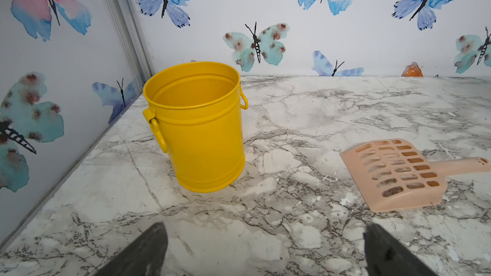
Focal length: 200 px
- sideways move to the tan scoop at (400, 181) (m; count right as positive): 0.155
- pre-approach fingertip alignment for the yellow bucket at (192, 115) (m; count right and up as positive): (-0.063, 0.009)
- approach-axis distance from the fingertips to the tan scoop (m): 0.111
- forward gap from the gripper tips along the tool axis to the yellow bucket (m): 0.097
